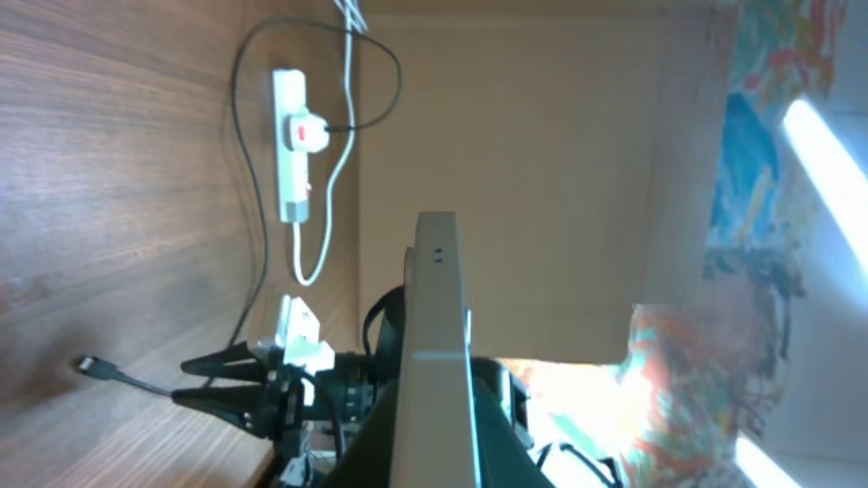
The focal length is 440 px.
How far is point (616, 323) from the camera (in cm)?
103.2
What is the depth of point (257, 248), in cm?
54.9
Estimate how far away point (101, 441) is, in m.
0.32
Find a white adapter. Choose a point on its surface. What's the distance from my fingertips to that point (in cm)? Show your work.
Where the fingertips would meet: at (430, 400), depth ~ 9.5 cm
White adapter: at (300, 126), depth ~ 56.5 cm
Forward = object depth - fingertip depth = 56.5 - 9.5 = 47.0 cm
Right of the fingertips ~ -17.2 cm
Down from the fingertips ~ -18.6 cm
Distance = sqrt(forward**2 + right**2 + down**2) = sqrt(47.0**2 + (-17.2)**2 + (-18.6)**2) = 53.4 cm
